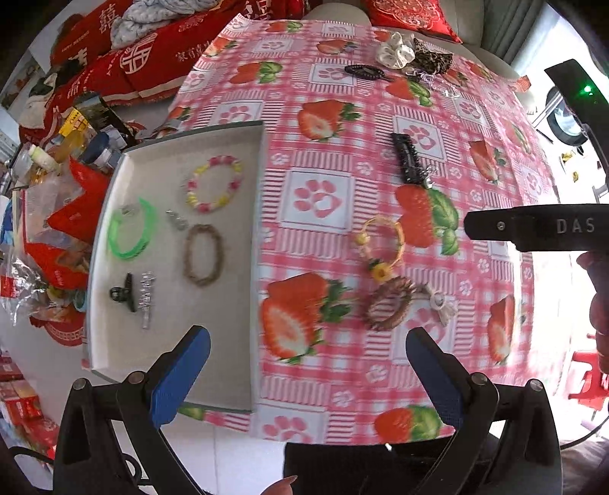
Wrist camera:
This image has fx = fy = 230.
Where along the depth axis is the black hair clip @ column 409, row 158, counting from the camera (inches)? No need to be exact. 10 in, roughly.
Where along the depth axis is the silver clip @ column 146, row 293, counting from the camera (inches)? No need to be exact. 8 in, roughly.
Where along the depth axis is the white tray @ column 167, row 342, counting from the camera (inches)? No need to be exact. 8 in, roughly.
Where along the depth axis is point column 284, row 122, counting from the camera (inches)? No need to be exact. 11 in, roughly.
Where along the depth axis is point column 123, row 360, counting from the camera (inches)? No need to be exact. 8 in, roughly.
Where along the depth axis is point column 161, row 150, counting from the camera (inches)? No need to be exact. 10 in, roughly.
